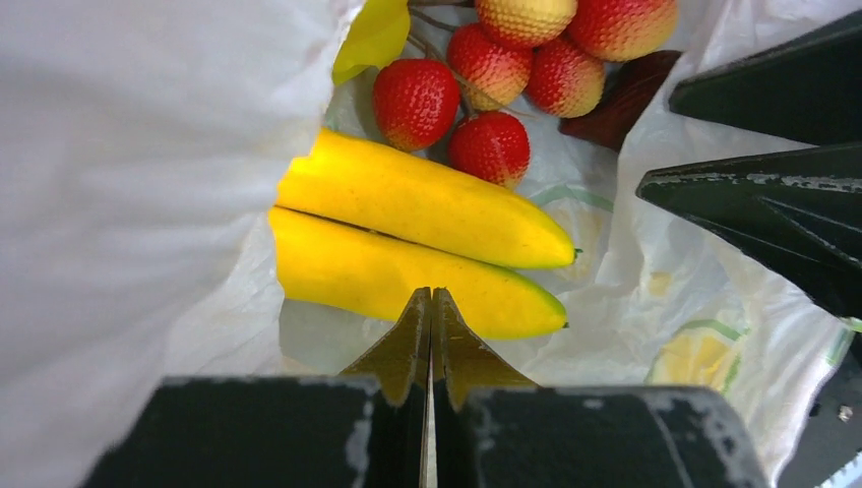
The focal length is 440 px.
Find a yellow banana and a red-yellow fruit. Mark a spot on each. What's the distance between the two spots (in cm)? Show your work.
Yellow banana: at (349, 268), depth ≈ 17.4 cm
Red-yellow fruit: at (521, 22), depth ≈ 15.8 cm
Offset in the image plane ≈ 11.1 cm
Depth offset = 17.4 - 15.8 = 1.6 cm
Total distance = √(offset in the image plane² + depth offset²) = √(11.1² + 1.6²) = 11.2 cm
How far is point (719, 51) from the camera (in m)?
0.171
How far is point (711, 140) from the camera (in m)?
0.181
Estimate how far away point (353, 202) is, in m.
0.175
